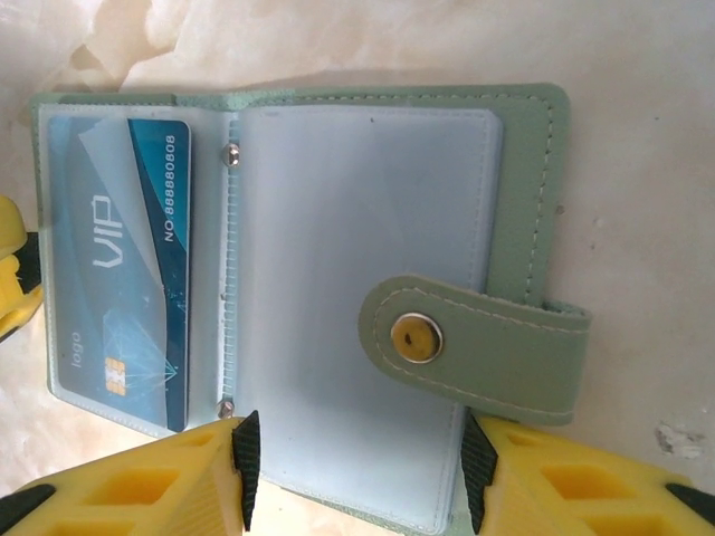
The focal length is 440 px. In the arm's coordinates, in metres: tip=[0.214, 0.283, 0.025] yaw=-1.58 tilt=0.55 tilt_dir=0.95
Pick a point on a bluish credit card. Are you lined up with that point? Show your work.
Bluish credit card: at (120, 170)
Where the gripper would land: (381, 417)
Error right in the image ≈ -0.074 m
Error up in the image ≈ 0.059 m
Image right, in the arm's axes = (cos(yaw), sin(yaw)) = (cos(-1.58), sin(-1.58)) = (-0.009, -1.000)
Image up, in the arm's axes = (-sin(yaw), cos(yaw)) = (1.000, -0.009)
Move = error right × image right + error up × image up = -0.074 × (-0.009, -1.000) + 0.059 × (1.000, -0.009) = (0.060, 0.073) m
Target = tip + move = (0.214, 0.283) + (0.060, 0.073) = (0.274, 0.356) m
Length of the move = √(0.060² + 0.073²) = 0.094 m
Lined up (within 0.02 m)? 0.094 ≥ 0.02, so no
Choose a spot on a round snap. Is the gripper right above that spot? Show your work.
Round snap: at (416, 334)
Where the gripper would land: (381, 417)
Error right in the image ≈ 0.010 m
Error up in the image ≈ 0.023 m
Image right, in the arm's axes = (cos(yaw), sin(yaw)) = (cos(-1.58), sin(-1.58)) = (-0.009, -1.000)
Image up, in the arm's axes = (-sin(yaw), cos(yaw)) = (1.000, -0.009)
Move = error right × image right + error up × image up = 0.010 × (-0.009, -1.000) + 0.023 × (1.000, -0.009) = (0.023, -0.010) m
Target = tip + move = (0.214, 0.283) + (0.023, -0.010) = (0.237, 0.273) m
Length of the move = √(0.023² + (-0.010)²) = 0.025 m
Lined up (within 0.02 m)? 0.025 ≥ 0.02, so no
